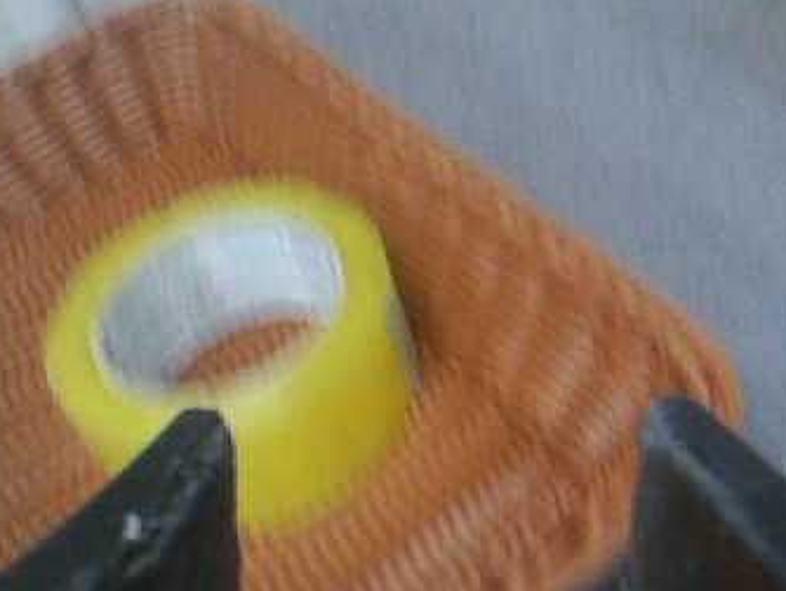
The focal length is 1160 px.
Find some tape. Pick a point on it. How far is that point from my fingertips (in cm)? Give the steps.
Where the fingertips would meet: pixel (421, 540), depth: about 11.6 cm
Tape: pixel (243, 255), depth: about 39.4 cm
Ahead = object depth - fingertip depth = 39.4 - 11.6 = 27.8 cm
Right of the fingertips: about -6.2 cm
Down from the fingertips: about -1.8 cm
Distance = sqrt(ahead^2 + right^2 + down^2) = sqrt(27.8^2 + (-6.2)^2 + (-1.8)^2) = 28.5 cm
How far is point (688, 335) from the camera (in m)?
0.31
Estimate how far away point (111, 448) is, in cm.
32.9
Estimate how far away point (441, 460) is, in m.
0.35
